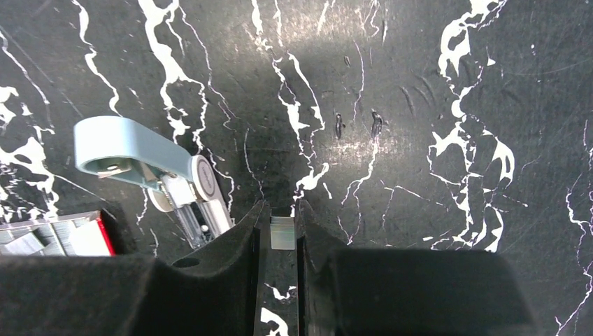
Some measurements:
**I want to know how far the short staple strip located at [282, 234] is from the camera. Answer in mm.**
Approximately 154mm.

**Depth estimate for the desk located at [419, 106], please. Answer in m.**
Approximately 0.168m.

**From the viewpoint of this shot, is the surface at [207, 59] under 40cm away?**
Yes.

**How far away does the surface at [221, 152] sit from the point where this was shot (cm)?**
Approximately 17.5cm.

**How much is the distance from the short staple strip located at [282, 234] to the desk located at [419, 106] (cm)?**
Approximately 10.3cm.

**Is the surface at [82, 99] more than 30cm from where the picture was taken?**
No.

